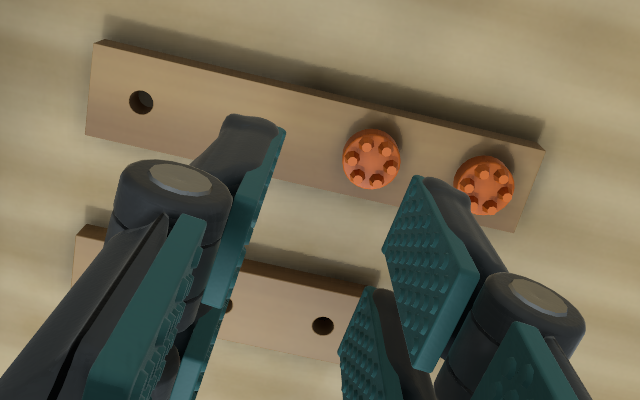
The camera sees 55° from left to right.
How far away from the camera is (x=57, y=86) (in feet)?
0.799

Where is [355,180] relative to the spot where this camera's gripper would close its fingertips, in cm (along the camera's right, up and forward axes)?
(1.5, 2.5, 10.1)

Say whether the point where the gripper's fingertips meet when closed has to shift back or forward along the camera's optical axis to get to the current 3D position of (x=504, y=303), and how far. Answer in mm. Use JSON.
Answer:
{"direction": "back", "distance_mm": 40}

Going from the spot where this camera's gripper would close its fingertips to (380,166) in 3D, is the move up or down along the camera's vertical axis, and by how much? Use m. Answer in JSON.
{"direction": "up", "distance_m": 0.030}

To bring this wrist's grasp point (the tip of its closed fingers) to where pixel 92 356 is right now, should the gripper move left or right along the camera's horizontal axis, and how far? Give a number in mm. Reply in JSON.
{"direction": "left", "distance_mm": 17}

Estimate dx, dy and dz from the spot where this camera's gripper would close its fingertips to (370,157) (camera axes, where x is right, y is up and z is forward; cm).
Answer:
(2.1, 3.4, 10.2)

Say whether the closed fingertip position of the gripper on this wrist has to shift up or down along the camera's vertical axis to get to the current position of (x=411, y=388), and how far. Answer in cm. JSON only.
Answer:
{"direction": "down", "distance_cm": 1.8}

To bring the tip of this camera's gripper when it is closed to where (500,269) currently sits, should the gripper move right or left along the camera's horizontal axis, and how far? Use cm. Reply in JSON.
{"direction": "right", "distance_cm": 3.2}

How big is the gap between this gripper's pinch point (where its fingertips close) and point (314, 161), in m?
0.116

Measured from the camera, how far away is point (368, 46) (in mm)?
235

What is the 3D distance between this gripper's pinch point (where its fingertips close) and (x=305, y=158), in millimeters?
117

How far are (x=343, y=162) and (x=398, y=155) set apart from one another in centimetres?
2.1

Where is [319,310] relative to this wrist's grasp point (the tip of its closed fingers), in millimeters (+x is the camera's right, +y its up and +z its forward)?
(1, -30, 137)

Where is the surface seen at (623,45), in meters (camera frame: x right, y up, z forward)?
(0.115, 0.058, 0.232)

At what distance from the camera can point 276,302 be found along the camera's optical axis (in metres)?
0.264

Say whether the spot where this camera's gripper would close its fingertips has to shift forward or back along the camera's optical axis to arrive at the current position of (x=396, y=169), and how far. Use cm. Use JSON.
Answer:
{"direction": "forward", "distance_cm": 10.0}

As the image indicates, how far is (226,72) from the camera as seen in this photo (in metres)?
0.231

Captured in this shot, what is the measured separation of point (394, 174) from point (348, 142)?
0.070ft

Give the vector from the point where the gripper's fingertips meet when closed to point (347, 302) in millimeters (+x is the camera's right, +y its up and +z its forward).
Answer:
(13, -26, 135)

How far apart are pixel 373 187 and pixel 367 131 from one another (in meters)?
0.021
